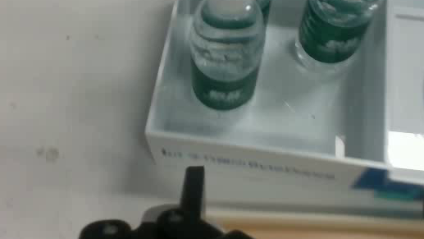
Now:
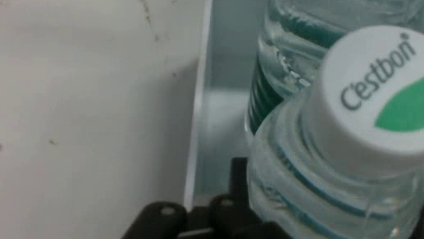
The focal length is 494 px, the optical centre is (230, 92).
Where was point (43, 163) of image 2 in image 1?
[91, 48]
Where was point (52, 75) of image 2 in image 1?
[98, 1]
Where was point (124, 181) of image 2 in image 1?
[135, 61]
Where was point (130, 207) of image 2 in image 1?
[138, 74]
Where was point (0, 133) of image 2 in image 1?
[68, 30]
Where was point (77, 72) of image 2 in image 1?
[112, 1]
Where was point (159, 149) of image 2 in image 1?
[157, 46]
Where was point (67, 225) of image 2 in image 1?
[103, 80]
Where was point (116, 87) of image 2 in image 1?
[135, 11]
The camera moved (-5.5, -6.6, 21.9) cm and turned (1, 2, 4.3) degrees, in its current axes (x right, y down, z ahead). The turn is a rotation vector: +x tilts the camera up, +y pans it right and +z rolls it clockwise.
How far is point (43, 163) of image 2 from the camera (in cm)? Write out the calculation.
Match in image 1: (91, 48)
Lens distortion: small
With the camera's turn undone = (91, 48) rotated by (-1, -2, -4.3) degrees = (70, 68)
Shift in y = 68 − 163 = -95 px
Pixels from centre = 68 − 92 = -24 px
Depth = (focal length × move down − pixels from centre × move ahead) / shift = (494 × (-6.6) − (-24) × 21.9) / (-95) = (-3260.4 − (-525.6)) / (-95) = -2734.8 / (-95) = 28.8 cm
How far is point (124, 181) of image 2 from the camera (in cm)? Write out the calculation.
Match in image 1: (135, 61)
Lens distortion: small
With the camera's turn undone = (135, 61) rotated by (-1, -2, -4.3) degrees = (115, 77)
Shift in y = 77 − 181 = -104 px
Pixels from centre = 77 − 92 = -15 px
Depth = (focal length × move down − pixels from centre × move ahead) / shift = (494 × (-6.6) − (-15) × 21.9) / (-104) = (-3260.4 − (-328.5)) / (-104) = -2931.9 / (-104) = 28.2 cm
